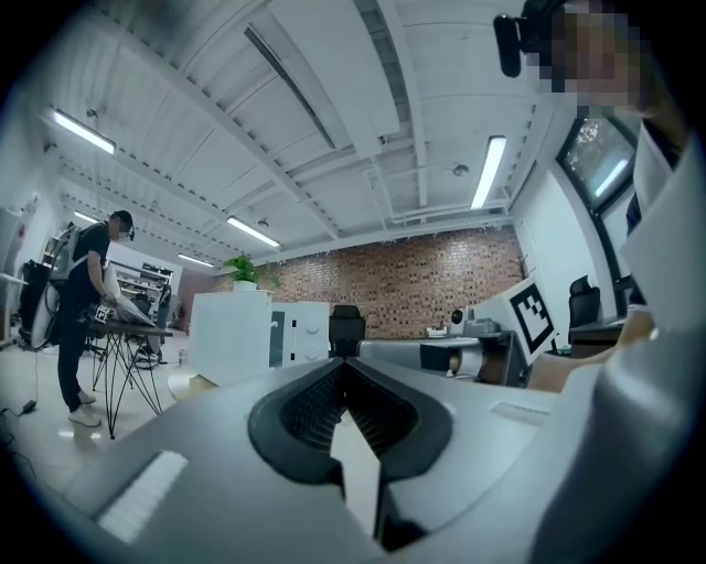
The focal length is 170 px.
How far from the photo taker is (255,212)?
281.2cm

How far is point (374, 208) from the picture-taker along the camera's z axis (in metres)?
2.861

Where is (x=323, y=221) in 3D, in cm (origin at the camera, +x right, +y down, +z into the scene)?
(-52.8, -109.6, 302.0)

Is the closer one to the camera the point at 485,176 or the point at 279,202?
the point at 485,176

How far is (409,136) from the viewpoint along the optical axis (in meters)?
1.531

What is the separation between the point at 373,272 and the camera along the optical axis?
122.69 inches

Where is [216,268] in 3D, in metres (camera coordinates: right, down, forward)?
(-4.613, -0.399, 4.784)

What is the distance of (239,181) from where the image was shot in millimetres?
2057

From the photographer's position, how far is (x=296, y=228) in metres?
3.434

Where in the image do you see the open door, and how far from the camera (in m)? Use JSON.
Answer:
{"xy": [230, 336], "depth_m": 0.329}

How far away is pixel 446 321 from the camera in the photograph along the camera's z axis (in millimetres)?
2440

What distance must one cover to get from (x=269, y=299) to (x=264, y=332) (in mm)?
71

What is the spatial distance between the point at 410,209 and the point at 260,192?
102.20 inches

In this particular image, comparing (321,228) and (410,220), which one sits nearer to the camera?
(410,220)

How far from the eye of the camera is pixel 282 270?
157.95 inches

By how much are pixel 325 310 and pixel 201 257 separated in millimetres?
5978

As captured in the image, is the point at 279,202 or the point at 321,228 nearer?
the point at 279,202

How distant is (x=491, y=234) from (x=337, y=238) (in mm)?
3033
